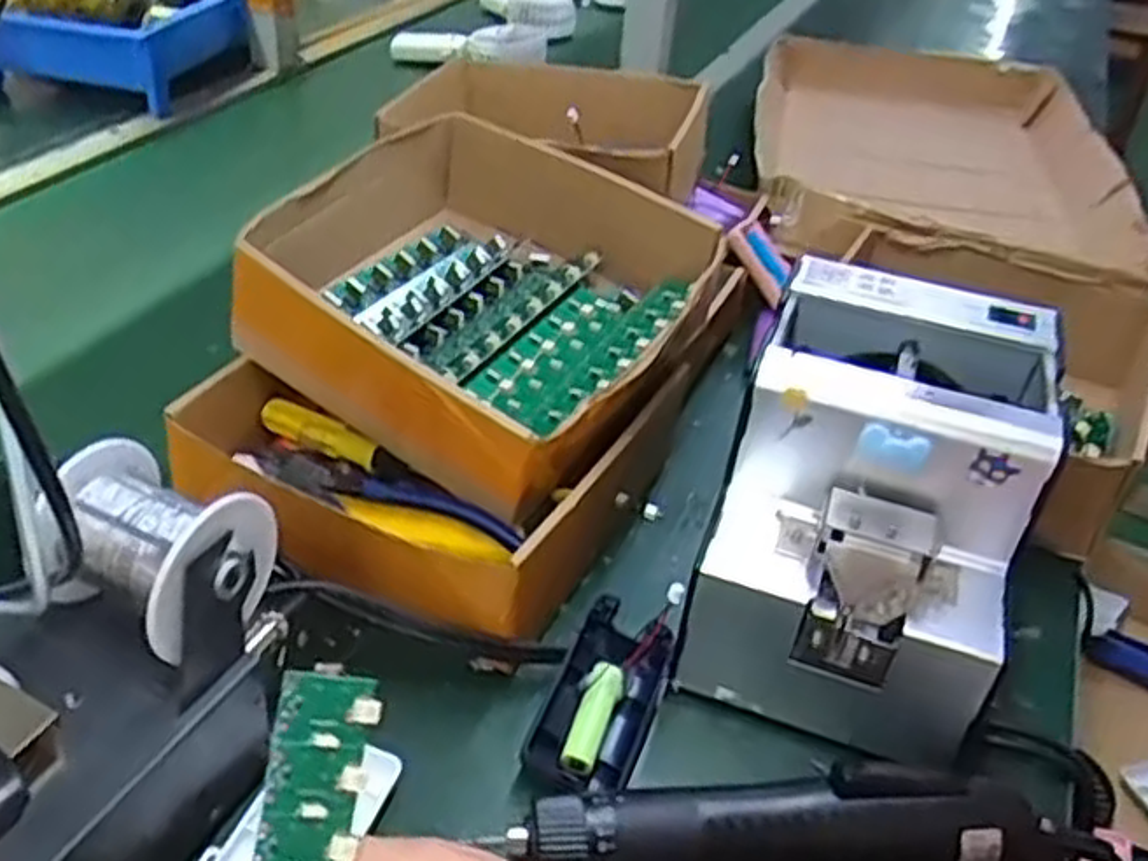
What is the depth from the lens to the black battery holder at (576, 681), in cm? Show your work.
Edges: (666, 605), (578, 791)
Actual span parallel to the image plane ≈ 9.0 cm
Span in the image = √((666 - 578)² + (791 - 605)²) = 206 px
Focal length ≈ 1040 px
Depth = focal length · actual span / span in the image = 1040 · 9.0 / 206 = 45.4 cm
